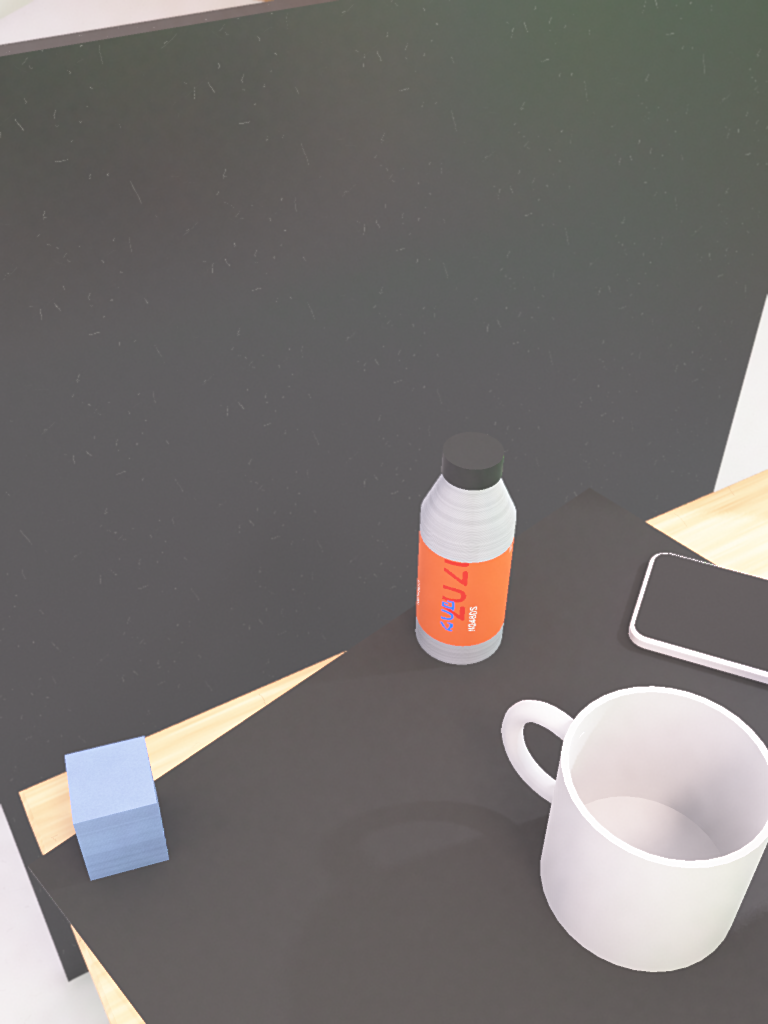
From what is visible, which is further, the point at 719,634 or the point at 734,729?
the point at 719,634

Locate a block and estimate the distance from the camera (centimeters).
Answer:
[115, 808], 47.6 centimeters

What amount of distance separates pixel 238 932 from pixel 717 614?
0.315 meters

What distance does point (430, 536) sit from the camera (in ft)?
1.806

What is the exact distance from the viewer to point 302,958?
1.551 ft

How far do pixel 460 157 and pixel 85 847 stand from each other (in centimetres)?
57.5

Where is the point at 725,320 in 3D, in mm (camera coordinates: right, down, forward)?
(352, -197, 1125)

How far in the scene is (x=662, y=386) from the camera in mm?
1135

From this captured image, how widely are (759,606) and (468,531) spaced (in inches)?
7.78

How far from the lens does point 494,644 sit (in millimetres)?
601

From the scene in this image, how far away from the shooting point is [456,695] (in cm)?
58.3

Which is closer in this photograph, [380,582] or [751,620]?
[751,620]

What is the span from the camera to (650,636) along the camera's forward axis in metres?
0.605

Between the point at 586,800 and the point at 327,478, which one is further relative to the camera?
the point at 327,478

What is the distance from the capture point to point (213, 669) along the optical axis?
102.6cm

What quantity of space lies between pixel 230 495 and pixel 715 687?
45.6 centimetres

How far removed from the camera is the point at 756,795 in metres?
0.465

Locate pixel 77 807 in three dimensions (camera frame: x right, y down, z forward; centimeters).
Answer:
(-13.3, 12.9, 47.6)

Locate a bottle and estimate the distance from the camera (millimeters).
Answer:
(465, 552), 544 millimeters
